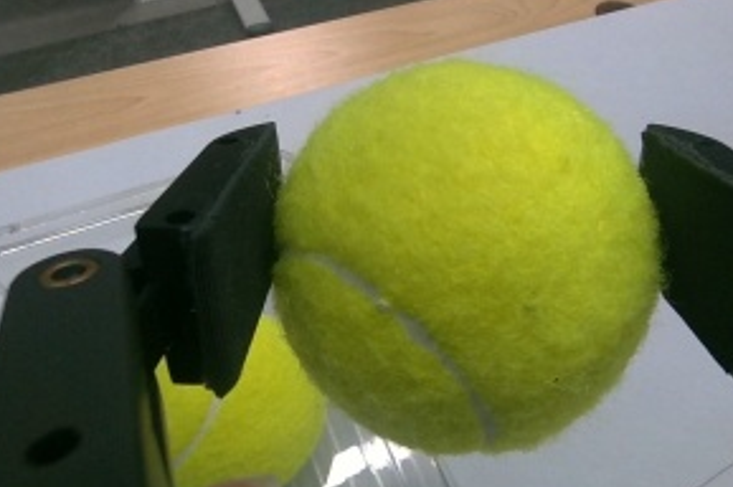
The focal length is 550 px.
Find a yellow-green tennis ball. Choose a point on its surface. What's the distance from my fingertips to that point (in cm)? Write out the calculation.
Where the fingertips would meet: pixel (447, 186), depth ~ 10.8 cm
Yellow-green tennis ball: pixel (465, 270), depth ~ 8.1 cm
Ahead = object depth - fingertip depth = 8.1 - 10.8 = -2.7 cm
Right of the fingertips ~ 0.1 cm
Down from the fingertips ~ 1.3 cm
Distance = sqrt(ahead**2 + right**2 + down**2) = sqrt((-2.7)**2 + 0.1**2 + 1.3**2) = 3.0 cm
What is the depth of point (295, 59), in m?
0.424
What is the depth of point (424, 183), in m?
0.084
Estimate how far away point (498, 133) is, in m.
0.087
